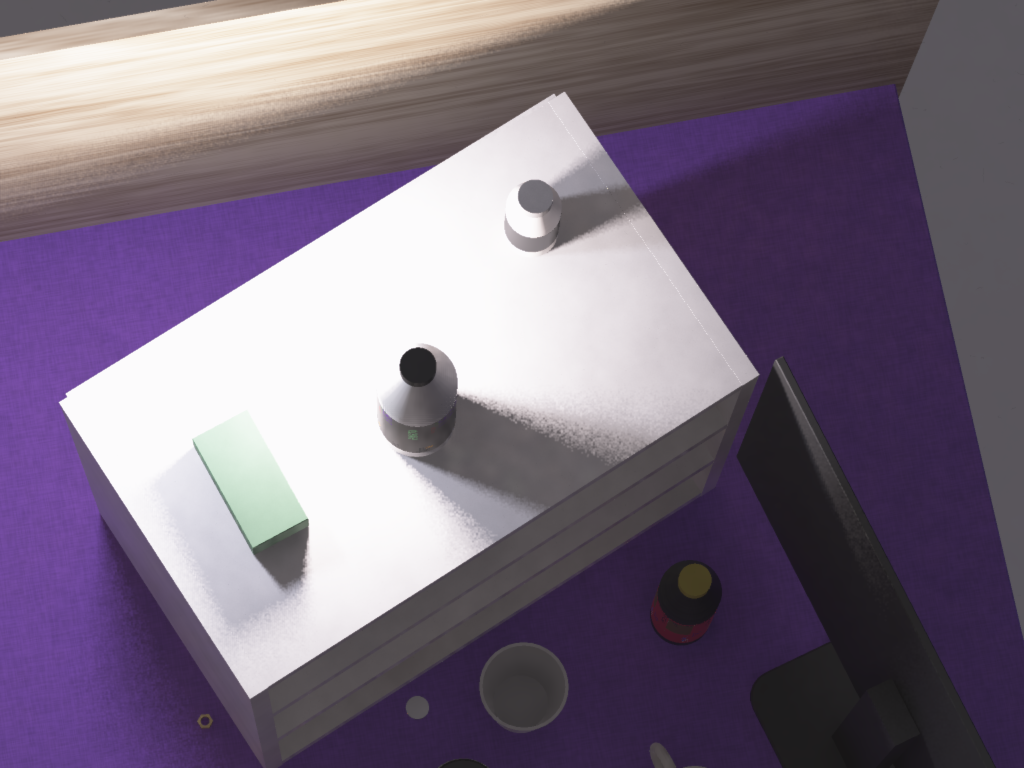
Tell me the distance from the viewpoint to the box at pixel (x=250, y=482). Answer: 10.2 feet.
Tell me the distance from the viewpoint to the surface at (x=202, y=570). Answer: 10.2 feet.
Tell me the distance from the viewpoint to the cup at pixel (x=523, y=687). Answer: 11.6 feet.
